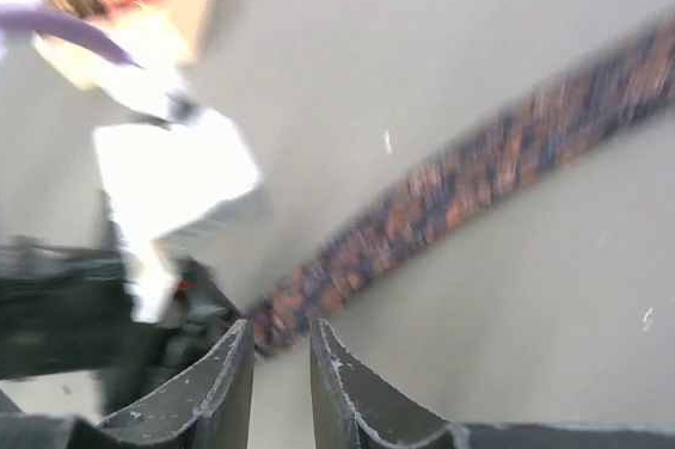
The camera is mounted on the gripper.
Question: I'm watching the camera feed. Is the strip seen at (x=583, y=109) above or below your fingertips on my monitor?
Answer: The strip seen at (x=583, y=109) appears above the fingertips in the photo.

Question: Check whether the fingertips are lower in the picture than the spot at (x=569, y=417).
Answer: No.

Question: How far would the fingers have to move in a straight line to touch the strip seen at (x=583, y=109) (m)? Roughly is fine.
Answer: It measures 0.23 m.

